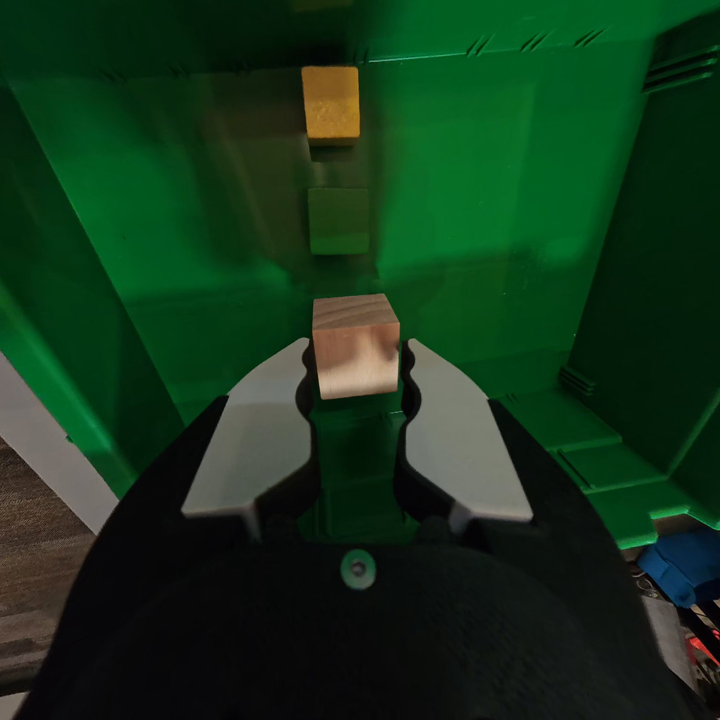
Of pixel (516, 267) and pixel (188, 103), the one farther from the camera is pixel (516, 267).
Along the camera's viewing axis, pixel (186, 104) is 0.119 metres out.
Pixel (482, 26) lies at roughly 0.106 metres from the camera.
Measured in 3D, the distance from pixel (482, 26) to pixel (134, 336) is 0.200 metres.
The range from the camera to pixel (3, 117) is 0.108 metres.
Along the camera's viewing axis, pixel (591, 279) is 0.181 metres out.
Along the camera's viewing axis, pixel (134, 336) is 0.160 metres out.
